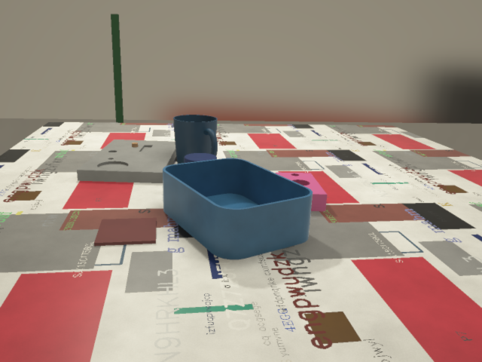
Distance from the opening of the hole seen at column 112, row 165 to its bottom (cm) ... 0.4 cm
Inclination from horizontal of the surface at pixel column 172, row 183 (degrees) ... 89°
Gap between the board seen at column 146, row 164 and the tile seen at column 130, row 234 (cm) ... 14.1 cm
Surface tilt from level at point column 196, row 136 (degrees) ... 86°
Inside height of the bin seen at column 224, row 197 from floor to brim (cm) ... 5.1 cm
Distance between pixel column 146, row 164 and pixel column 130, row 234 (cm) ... 23.5 cm
